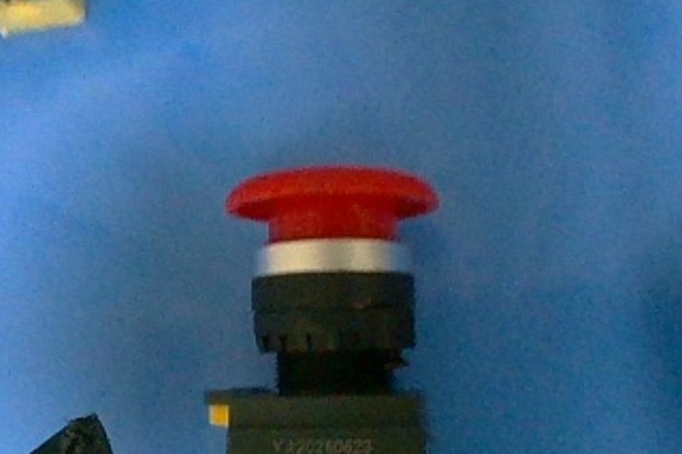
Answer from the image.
What is the separation between the fingertips and the blue tray at (640, 258) in cm? No need to be exact. Tell me briefly.

My estimate: 8 cm.

How far are the gripper fingertips from the button at (327, 429) in cm? No need to be exact. Tell me briefly.

My estimate: 4 cm.

